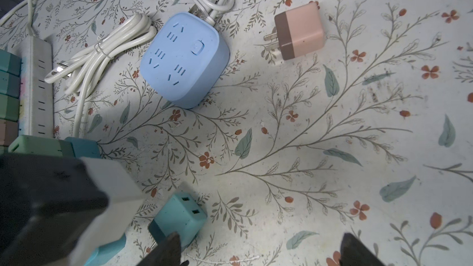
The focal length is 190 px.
Input: If a spotlight sweeping sideways lit the blue socket cube near (184, 57) first and then the pink plug, which way was it moving, right or left?
Output: right
Input: If you packed items into a bag while scanning the picture left to right, would the pink plug go in after the blue socket cube near (184, 57)?
Output: yes
